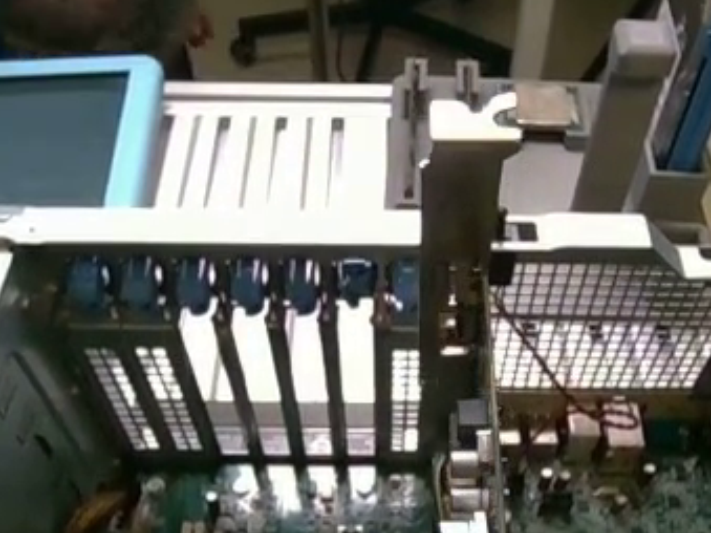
Of point (556, 141) and point (498, 259), the one nearer the lens is point (498, 259).
Point (36, 418) appears at a camera distance of 0.311 m.
Of the two, point (19, 273) and point (126, 171), the farther is point (126, 171).
